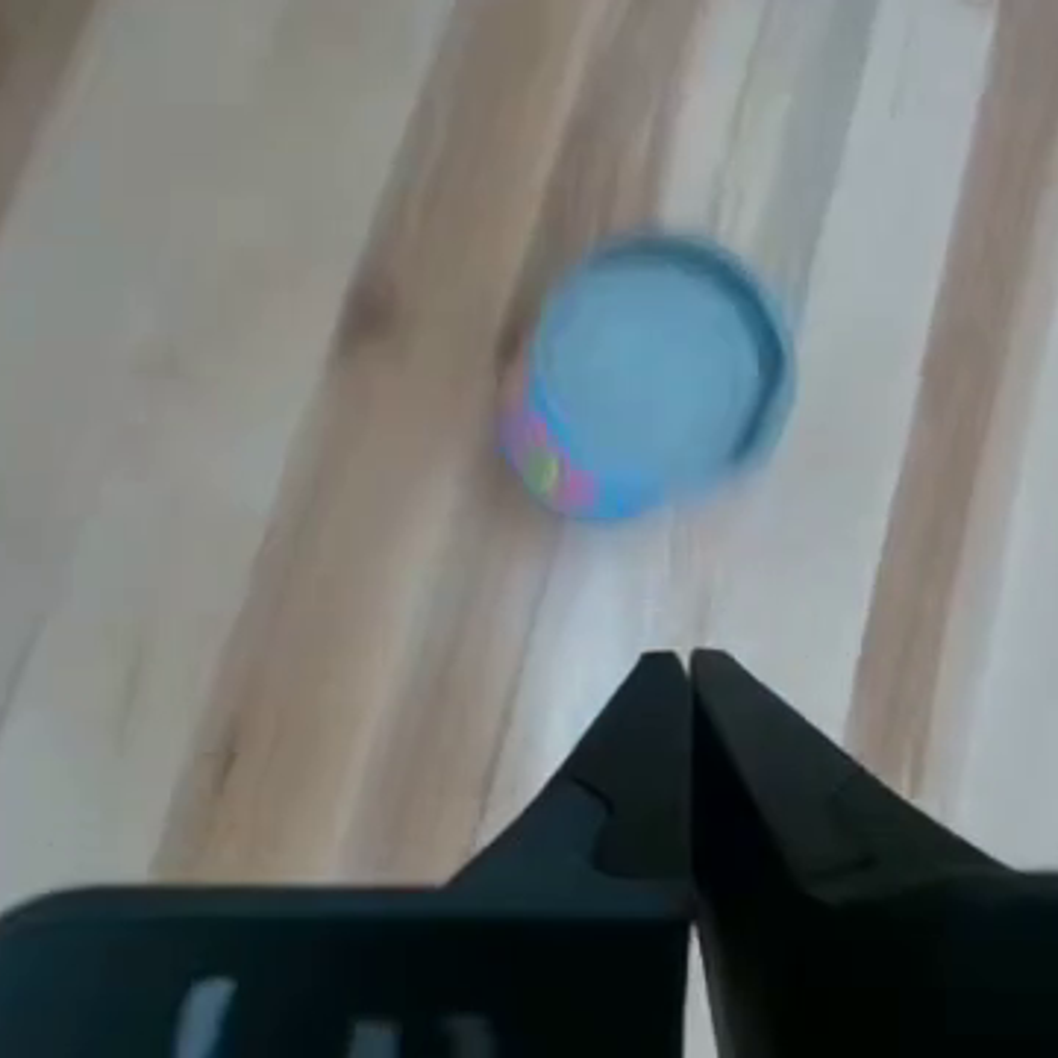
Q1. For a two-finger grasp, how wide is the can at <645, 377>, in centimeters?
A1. It measures about 6.4 cm.

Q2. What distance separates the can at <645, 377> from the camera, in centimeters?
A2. About 22.5 cm.

